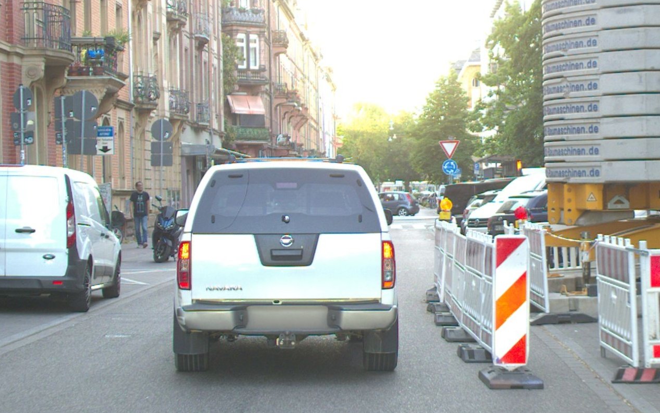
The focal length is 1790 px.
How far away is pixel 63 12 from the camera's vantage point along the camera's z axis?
127ft

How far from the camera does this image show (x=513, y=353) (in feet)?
46.6

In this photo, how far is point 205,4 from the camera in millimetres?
71872

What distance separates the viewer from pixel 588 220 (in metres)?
23.2

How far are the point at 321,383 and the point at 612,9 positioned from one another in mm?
9584

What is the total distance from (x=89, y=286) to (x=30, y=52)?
16929 millimetres

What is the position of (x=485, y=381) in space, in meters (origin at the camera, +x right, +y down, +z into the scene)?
(1.27, 1.42, 14.55)

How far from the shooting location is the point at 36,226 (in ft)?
71.2

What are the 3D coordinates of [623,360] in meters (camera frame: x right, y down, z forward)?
(2.67, 1.39, 16.18)

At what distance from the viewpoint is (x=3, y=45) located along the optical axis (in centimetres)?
3575

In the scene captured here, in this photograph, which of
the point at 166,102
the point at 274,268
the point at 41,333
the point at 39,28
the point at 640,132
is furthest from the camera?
the point at 166,102

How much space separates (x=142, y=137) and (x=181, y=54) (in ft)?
30.0

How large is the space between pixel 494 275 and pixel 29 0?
76.1ft

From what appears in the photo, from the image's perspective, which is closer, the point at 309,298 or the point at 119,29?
the point at 309,298

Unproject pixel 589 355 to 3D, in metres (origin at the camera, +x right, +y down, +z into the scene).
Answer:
(2.47, 1.40, 16.96)

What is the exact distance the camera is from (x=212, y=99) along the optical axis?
2842 inches

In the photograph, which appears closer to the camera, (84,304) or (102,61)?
(84,304)

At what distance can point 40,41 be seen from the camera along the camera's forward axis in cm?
3877

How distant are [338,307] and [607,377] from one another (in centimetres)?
255

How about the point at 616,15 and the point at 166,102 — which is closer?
the point at 616,15

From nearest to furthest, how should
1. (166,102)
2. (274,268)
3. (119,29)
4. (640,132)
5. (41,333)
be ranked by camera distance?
(274,268)
(41,333)
(640,132)
(119,29)
(166,102)

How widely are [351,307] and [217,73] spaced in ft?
204

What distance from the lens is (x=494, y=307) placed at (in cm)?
1701
